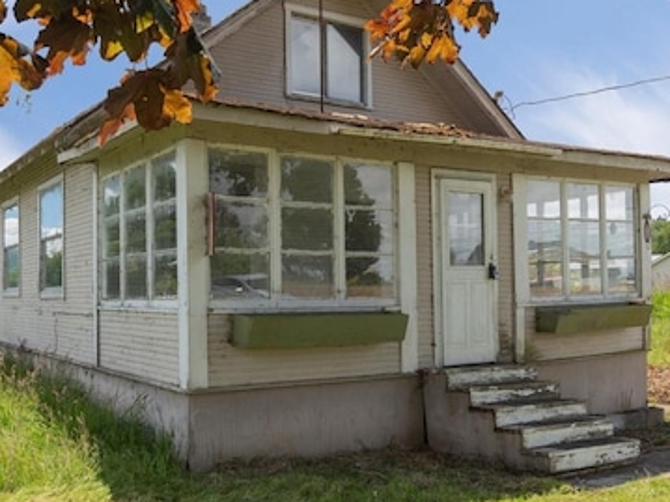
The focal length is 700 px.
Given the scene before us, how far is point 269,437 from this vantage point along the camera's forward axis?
6.59 metres

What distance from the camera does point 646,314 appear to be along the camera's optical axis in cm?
947

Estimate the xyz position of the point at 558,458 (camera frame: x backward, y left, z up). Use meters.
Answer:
(-6.41, -1.93, -1.82)

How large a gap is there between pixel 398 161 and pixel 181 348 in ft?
10.2

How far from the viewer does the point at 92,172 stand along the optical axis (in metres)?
8.34

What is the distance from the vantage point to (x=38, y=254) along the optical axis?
10340 mm

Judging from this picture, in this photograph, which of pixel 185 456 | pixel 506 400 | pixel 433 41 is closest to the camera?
pixel 433 41

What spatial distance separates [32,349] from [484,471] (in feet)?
24.1

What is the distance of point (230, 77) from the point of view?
316 inches

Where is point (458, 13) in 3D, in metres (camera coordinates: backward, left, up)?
(-3.68, -0.60, 1.18)

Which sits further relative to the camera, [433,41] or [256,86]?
[256,86]

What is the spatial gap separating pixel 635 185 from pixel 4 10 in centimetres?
939

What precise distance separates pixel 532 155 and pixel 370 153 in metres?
2.17

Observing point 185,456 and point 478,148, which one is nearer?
point 185,456

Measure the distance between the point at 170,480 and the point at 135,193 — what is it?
3.14 meters

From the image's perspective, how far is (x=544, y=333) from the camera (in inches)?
339

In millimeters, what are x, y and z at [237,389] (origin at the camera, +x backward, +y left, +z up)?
(-6348, 891, -1266)

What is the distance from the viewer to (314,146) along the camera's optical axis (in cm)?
704

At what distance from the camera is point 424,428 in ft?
25.2

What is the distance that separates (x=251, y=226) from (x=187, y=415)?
1.86 m

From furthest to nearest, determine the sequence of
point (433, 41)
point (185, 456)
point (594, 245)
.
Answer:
point (594, 245) → point (185, 456) → point (433, 41)

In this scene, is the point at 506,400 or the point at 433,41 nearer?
the point at 433,41

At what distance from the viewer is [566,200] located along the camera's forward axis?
9.15 m
